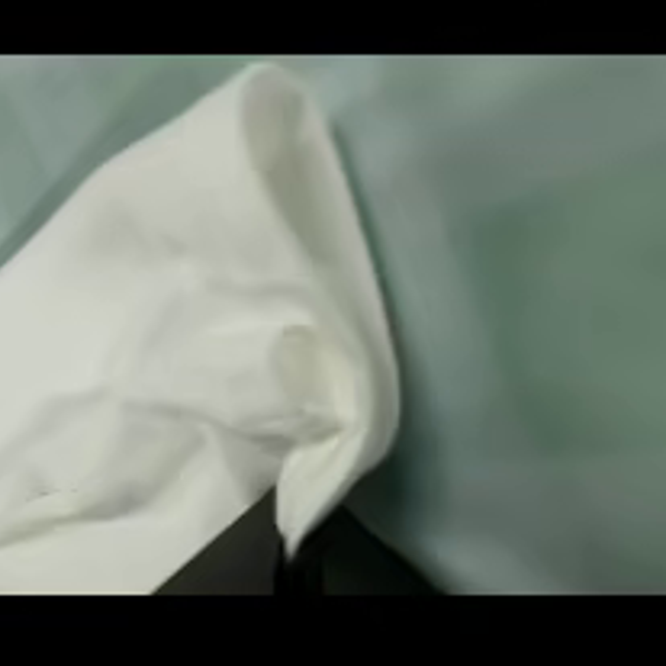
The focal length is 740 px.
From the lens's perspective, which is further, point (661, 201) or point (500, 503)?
point (500, 503)

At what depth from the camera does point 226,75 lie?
0.152 meters

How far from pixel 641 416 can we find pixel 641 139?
4.2 cm

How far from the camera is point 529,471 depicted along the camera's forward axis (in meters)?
0.138

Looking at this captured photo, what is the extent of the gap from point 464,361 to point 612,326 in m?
0.028

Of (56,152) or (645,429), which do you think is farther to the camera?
(56,152)

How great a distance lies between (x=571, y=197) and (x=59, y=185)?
0.157 metres

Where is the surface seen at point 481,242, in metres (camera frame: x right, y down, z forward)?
(0.024, -0.015, 0.124)

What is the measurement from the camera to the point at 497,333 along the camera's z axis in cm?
12.8

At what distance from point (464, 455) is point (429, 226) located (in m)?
0.047

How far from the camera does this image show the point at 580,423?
0.415ft

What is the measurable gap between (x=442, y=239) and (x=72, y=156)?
0.123 meters

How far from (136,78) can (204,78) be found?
0.081 ft

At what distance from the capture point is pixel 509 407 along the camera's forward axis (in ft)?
0.443

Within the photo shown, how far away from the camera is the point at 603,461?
12.6 centimetres

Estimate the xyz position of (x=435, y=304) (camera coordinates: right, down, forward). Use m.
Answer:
(0.018, -0.005, 0.135)

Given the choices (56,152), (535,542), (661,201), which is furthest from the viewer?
(56,152)

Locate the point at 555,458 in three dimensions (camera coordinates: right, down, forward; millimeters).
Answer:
(39, 22, 133)

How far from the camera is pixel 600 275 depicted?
0.112 m

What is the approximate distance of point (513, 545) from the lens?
0.481 feet

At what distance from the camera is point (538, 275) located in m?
0.119

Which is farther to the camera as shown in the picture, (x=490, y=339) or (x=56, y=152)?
(x=56, y=152)

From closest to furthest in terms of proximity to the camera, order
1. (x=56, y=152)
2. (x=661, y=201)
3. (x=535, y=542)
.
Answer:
1. (x=661, y=201)
2. (x=535, y=542)
3. (x=56, y=152)
